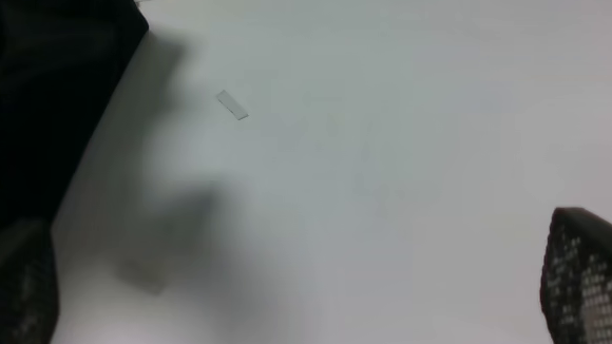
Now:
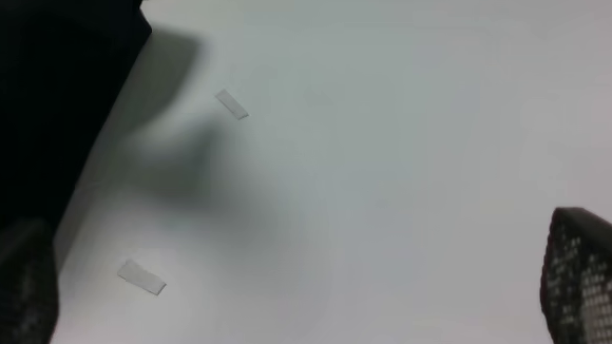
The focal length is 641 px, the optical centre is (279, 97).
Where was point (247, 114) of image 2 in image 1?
[247, 114]
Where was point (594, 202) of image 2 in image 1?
[594, 202]
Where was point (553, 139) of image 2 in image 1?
[553, 140]
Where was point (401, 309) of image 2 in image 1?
[399, 310]
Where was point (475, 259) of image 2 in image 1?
[474, 259]
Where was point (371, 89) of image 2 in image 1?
[370, 89]
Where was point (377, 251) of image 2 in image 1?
[375, 252]
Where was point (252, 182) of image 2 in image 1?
[250, 182]
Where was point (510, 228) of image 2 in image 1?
[509, 229]
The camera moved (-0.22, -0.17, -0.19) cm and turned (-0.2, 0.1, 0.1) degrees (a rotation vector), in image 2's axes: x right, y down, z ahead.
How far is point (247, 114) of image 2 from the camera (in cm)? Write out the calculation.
In image 1: (247, 114)
Lens distortion: small
Corrected for the turn = (247, 114) rotated by (0.2, -0.1, -0.1) degrees = (246, 112)
Parallax in y = 112 - 114 = -2 px, too small to triangulate
Estimated depth ~ 45.4 cm
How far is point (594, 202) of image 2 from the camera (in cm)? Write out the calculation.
In image 1: (594, 202)
Lens distortion: small
Corrected for the turn = (594, 202) rotated by (0.2, -0.1, -0.1) degrees = (593, 199)
Parallax in y = 199 - 202 = -3 px, too small to triangulate
Estimated depth ~ 40.8 cm
